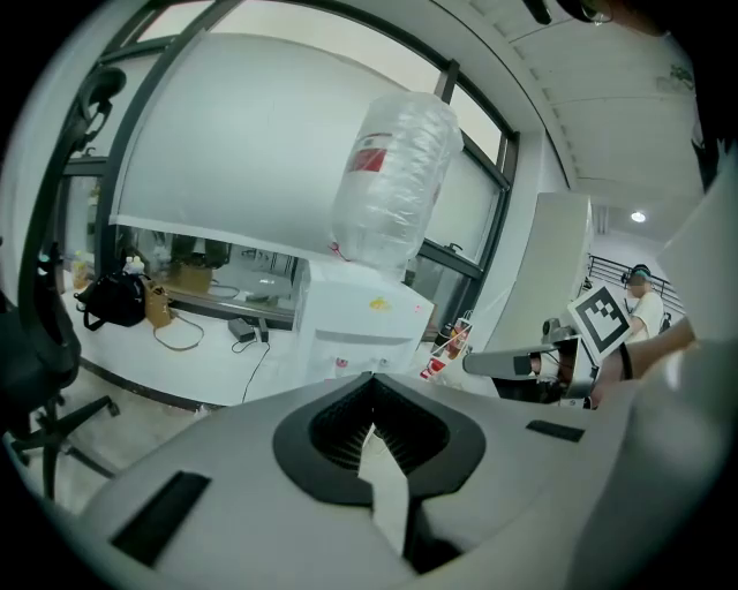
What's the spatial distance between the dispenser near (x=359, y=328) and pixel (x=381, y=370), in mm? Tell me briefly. Approximately 135 mm.
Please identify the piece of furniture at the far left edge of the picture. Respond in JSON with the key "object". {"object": "black office chair"}
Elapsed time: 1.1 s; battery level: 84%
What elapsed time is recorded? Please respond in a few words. 1.1 s
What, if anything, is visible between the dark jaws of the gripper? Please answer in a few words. A thin white strip
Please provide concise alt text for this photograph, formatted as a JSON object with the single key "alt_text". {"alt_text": "Fisheye view from a gripper in a bright room, facing large windows with pale blinds, with bags on a ledge and a person in the background."}
